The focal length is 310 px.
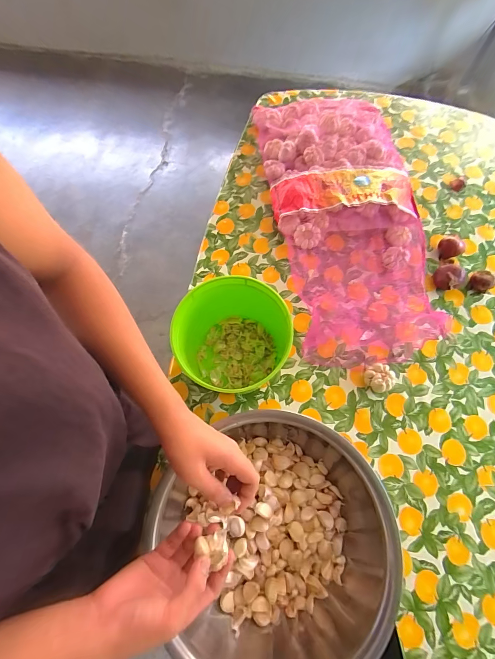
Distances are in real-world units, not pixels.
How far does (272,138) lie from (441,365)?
73.4 centimetres

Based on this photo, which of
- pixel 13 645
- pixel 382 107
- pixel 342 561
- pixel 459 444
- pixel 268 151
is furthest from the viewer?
pixel 382 107

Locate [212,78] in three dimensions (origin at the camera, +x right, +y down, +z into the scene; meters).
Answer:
(-0.248, -1.765, 2.195)

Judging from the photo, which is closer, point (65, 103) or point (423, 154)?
point (423, 154)

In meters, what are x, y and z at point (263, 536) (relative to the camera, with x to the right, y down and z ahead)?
(0.026, 0.346, 0.521)

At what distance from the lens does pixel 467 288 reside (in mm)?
743

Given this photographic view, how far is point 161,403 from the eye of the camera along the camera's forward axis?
38.9 centimetres

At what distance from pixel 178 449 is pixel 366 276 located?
1.916 ft

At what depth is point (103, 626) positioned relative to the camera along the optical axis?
0.301 meters

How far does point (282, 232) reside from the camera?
0.786m

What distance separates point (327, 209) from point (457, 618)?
2.707 ft

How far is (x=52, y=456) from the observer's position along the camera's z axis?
236 millimetres

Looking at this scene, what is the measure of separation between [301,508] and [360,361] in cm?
31.7

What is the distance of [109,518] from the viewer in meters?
0.437

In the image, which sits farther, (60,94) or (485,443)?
(60,94)

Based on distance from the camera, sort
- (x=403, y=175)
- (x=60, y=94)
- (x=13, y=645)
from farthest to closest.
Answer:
(x=60, y=94), (x=403, y=175), (x=13, y=645)

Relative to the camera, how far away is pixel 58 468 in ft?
0.800

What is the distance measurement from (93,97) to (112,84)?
155 millimetres

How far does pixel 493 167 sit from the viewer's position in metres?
0.867

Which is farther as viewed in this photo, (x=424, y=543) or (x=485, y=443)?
(x=485, y=443)

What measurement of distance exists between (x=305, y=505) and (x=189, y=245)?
1.348 m

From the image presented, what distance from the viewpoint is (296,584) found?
524mm

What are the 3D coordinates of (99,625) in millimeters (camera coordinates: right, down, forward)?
(-143, 286, 301)
